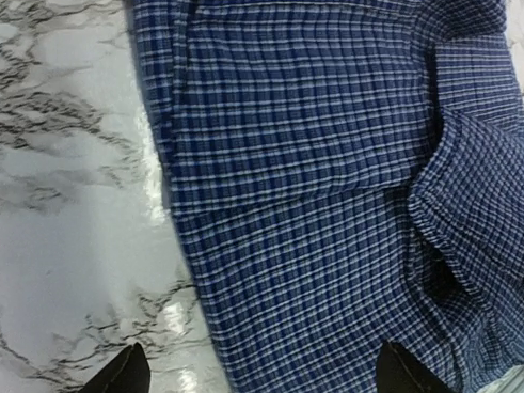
Measured from the fingertips in the gripper frame, the dark blue checked shirt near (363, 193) lies 0.051 m right, 0.007 m up and 0.095 m forward.
